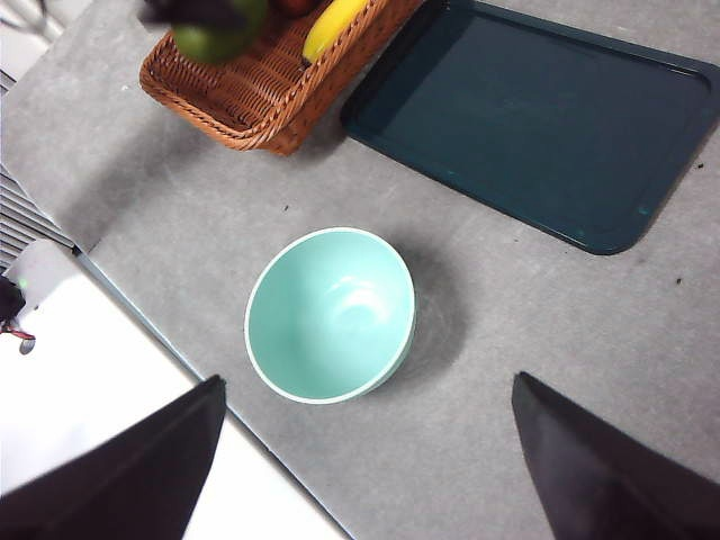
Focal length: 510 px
the dark tray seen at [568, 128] vertical misalignment, end effector frame	3.2 centimetres up
the basket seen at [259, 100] vertical misalignment, end effector frame	4.5 centimetres up
lateral gap from the jaws to the teal bowl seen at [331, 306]	2.9 centimetres left
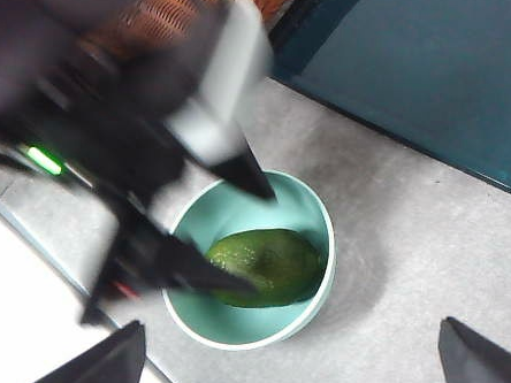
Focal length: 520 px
the dark tray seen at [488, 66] vertical misalignment, end effector frame	3.3 centimetres up
lateral gap from the jaws to the teal bowl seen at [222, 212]	5.1 centimetres left
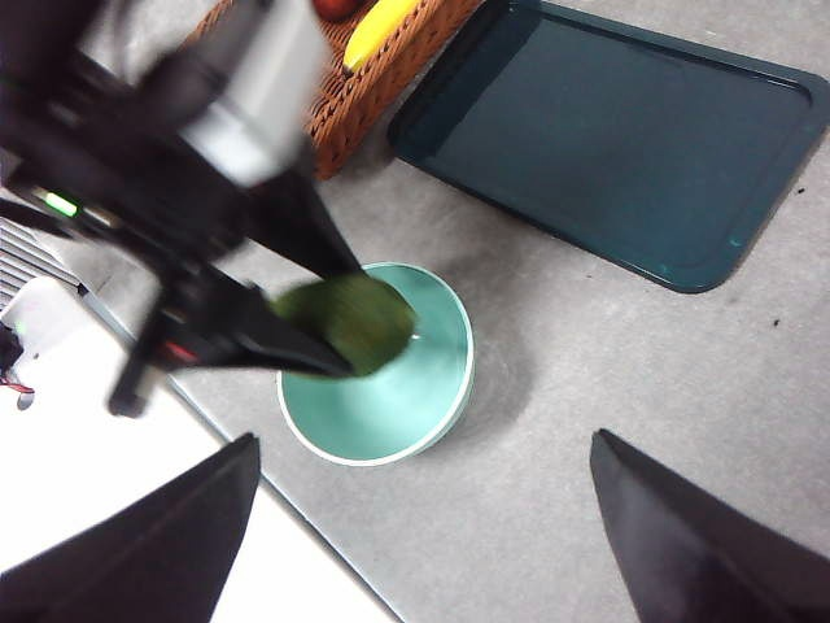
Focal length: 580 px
the basket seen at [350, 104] vertical misalignment, end effector frame	5.8 centimetres up
lateral gap from the jaws to the teal bowl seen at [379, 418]	2.9 centimetres left
